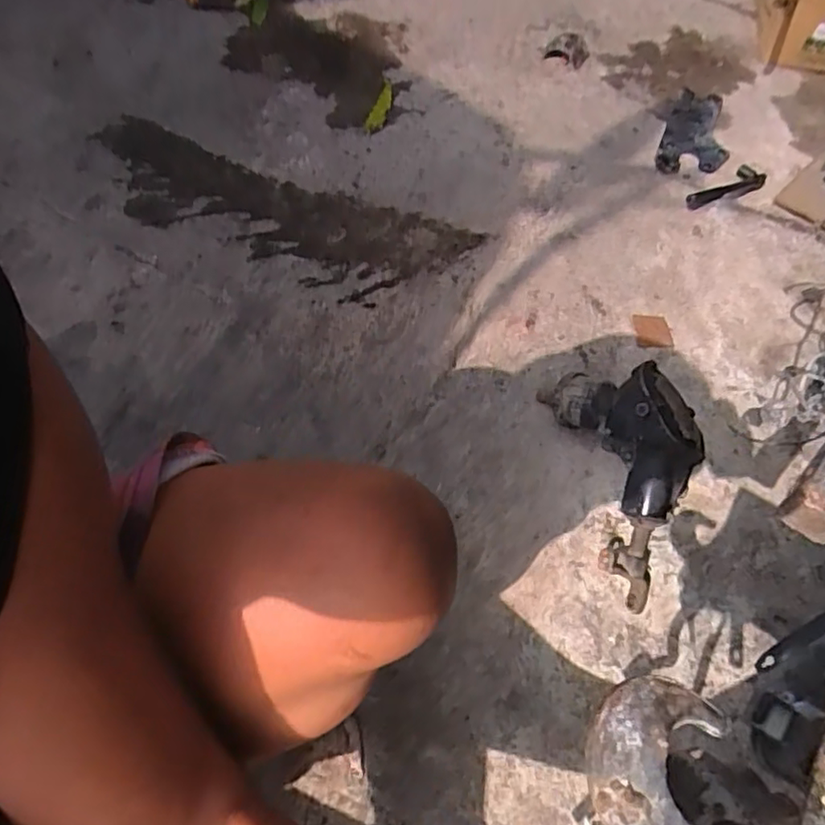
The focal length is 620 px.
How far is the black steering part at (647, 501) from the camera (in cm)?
65.2
